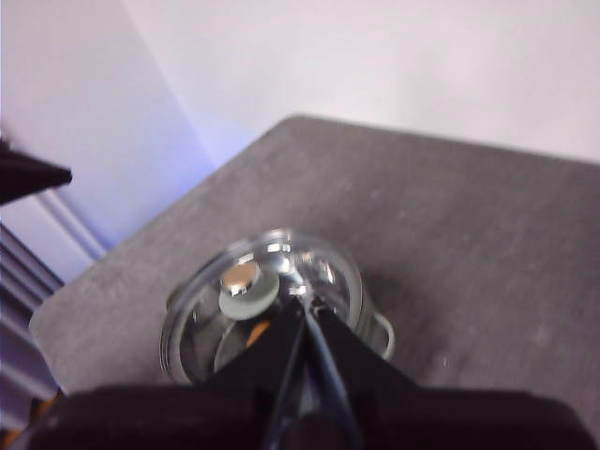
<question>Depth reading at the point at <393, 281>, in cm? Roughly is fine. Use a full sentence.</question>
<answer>The depth of the point at <393, 281> is 61 cm.</answer>
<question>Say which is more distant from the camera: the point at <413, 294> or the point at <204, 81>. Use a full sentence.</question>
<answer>Given the point at <413, 294> and the point at <204, 81>, the farther one from the lens is the point at <204, 81>.</answer>
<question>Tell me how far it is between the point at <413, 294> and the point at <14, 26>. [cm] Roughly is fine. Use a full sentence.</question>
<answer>The segment joining the point at <413, 294> and the point at <14, 26> has a length of 124 cm.</answer>
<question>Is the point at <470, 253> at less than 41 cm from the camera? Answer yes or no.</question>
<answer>no</answer>
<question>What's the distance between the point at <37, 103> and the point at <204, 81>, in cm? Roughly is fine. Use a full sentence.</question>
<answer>distance from the point at <37, 103> to the point at <204, 81> is roughly 48 cm</answer>
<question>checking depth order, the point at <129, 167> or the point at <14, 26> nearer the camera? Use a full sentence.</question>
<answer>Of the point at <129, 167> and the point at <14, 26>, nearest the camera position is the point at <14, 26>.</answer>
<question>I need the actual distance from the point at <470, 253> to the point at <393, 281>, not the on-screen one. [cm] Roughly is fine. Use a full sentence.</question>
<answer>The distance of the point at <470, 253> from the point at <393, 281> is about 12 cm.</answer>
